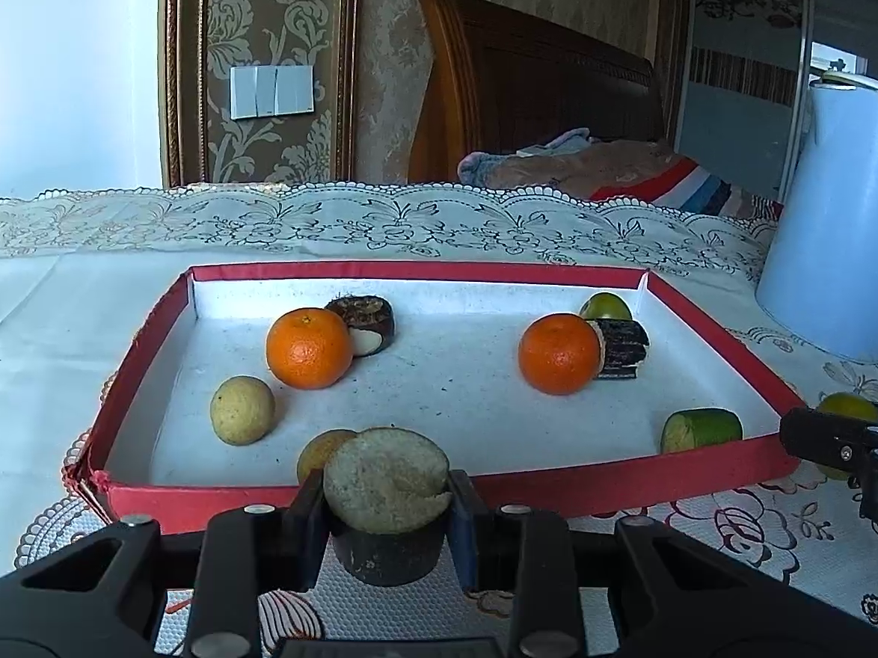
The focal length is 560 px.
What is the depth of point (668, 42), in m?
2.35
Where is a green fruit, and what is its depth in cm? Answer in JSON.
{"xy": [606, 304], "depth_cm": 31.5}
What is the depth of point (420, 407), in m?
0.27
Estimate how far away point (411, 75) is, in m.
1.18
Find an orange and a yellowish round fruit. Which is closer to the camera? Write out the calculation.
Orange: at (307, 348), depth ≈ 26.4 cm
Yellowish round fruit: at (241, 405), depth ≈ 22.9 cm
Compare the depths: 22.9 < 26.4
Closer to the camera: yellowish round fruit
